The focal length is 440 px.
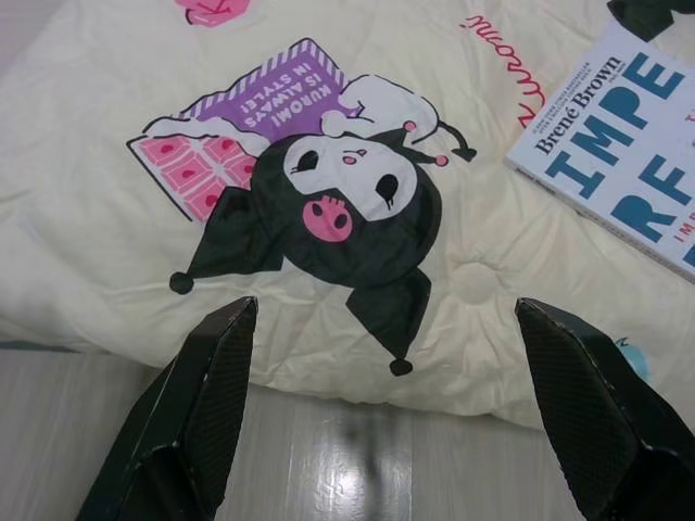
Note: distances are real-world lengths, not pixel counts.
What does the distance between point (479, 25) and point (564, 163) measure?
6.95 inches

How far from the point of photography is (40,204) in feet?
1.05

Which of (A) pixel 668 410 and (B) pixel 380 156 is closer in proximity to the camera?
(A) pixel 668 410

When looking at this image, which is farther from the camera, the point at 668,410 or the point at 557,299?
the point at 557,299

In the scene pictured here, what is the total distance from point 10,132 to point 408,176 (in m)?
0.31

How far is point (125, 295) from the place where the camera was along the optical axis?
1.079ft

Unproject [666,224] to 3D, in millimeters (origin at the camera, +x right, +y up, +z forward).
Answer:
(241, 24, 332)

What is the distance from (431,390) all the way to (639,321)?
0.17 meters

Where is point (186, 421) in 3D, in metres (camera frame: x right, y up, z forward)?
(-0.026, -0.027, 0.070)

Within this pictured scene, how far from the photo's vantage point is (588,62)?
37.3 cm

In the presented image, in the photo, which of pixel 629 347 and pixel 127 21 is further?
pixel 127 21

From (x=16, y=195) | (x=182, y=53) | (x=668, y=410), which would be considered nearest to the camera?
(x=668, y=410)

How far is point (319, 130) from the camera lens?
0.36 m

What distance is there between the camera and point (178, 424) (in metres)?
0.07

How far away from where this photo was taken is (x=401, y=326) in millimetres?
346

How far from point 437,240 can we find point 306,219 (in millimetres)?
101

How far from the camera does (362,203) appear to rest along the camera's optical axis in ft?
1.11

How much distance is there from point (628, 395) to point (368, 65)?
380 mm

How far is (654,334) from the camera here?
0.33 meters

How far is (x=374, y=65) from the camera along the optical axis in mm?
398

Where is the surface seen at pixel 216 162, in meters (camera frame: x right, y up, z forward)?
(-0.103, 0.072, 0.341)

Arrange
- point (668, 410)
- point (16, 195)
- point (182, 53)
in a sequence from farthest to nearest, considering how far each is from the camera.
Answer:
point (182, 53) > point (16, 195) > point (668, 410)

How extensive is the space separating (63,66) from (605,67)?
459 mm
